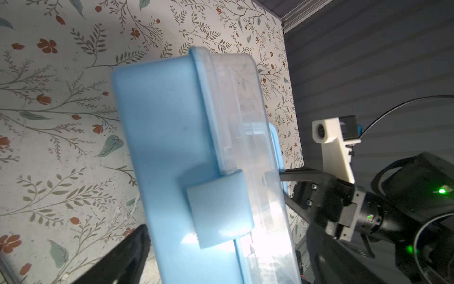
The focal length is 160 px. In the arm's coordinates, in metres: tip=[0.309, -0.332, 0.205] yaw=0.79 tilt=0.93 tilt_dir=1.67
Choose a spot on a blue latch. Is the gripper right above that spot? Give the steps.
Blue latch: at (219, 211)
Where the gripper would land: (207, 227)
Gap right in the image ≈ 0.006 m
Gap up in the image ≈ 0.009 m
Image right, in the arm's axes = (cos(yaw), sin(yaw)) = (cos(0.79), sin(0.79)) = (0.704, 0.710)
Image up, in the arm's axes = (-sin(yaw), cos(yaw)) = (-0.710, 0.704)
Move = gap right * image right + gap up * image up = 0.006 * (0.704, 0.710) + 0.009 * (-0.710, 0.704) = (-0.002, 0.011) m
New position = tip + move = (0.309, -0.332) + (-0.002, 0.011) = (0.307, -0.321) m
Distance to move = sqrt((-0.002)^2 + 0.011^2) = 0.011 m
Lined up (within 0.02 m)? 0.011 < 0.02, so yes
